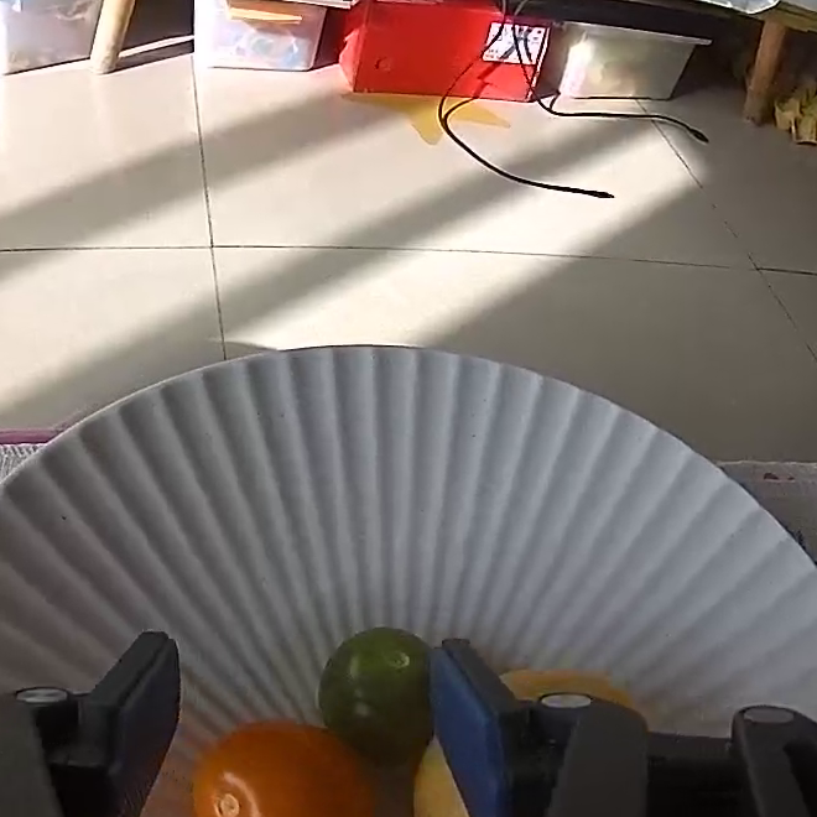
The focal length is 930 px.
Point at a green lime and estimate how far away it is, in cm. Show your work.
Position in the image: (378, 696)
Opposite edges: (374, 628), (374, 766)
Span in pixels = 766 - 628 = 138 px
Real span: about 2.7 cm
Depth = focal length * real span / span in pixels = 930 * 2.7 / 138 = 18.2 cm
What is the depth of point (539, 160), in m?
0.959
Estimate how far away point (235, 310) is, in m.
0.746
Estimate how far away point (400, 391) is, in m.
0.207
